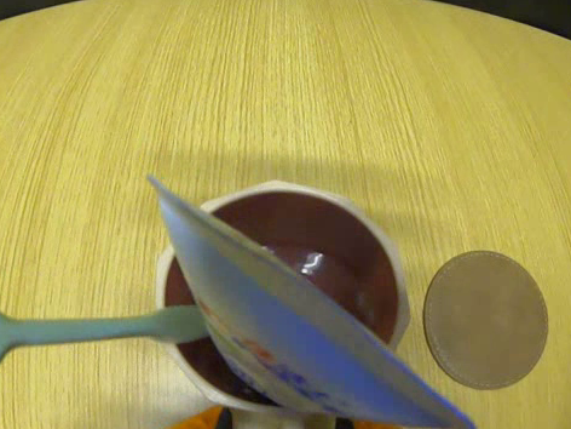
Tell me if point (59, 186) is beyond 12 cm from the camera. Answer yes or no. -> yes
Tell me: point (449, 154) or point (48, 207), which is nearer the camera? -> point (48, 207)
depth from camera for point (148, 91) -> 29.0 cm
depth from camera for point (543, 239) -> 25.0 cm
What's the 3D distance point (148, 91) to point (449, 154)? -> 24.8 cm
